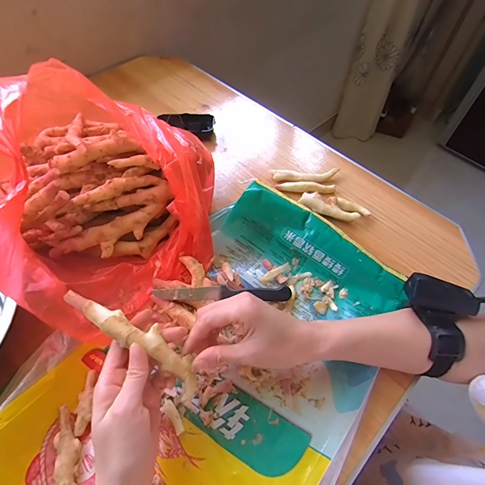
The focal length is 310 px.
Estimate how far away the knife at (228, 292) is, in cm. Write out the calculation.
Edge pixels: (152, 293), (292, 293)
Real size across the view ≈ 18.3 cm
Size in pixels = 292 − 152 = 140 px
Depth = focal length × real size / size in pixels = 310 × 18.3 / 140 = 40.5 cm
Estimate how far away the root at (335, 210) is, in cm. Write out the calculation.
Edge pixels: (300, 196), (364, 215)
Real size across the view ≈ 10.7 cm
Size in pixels = √((364 − 300)² + (215 − 196)²) = 67 px
Depth = focal length × real size / size in pixels = 310 × 10.7 / 67 = 49.5 cm
